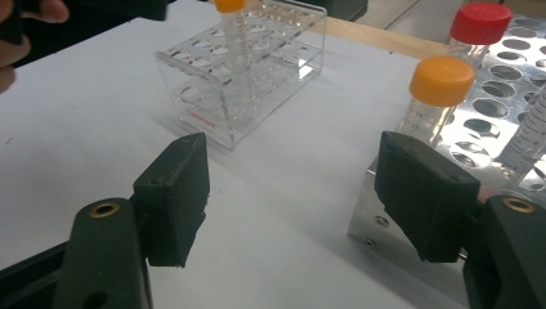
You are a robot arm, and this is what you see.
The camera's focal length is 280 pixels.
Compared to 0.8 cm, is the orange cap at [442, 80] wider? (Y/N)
Y.

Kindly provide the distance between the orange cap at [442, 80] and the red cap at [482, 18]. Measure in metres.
It's about 0.044 m.

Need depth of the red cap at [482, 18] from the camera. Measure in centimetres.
Estimated at 11.9 cm.

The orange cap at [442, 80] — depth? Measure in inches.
4.1 in or so.

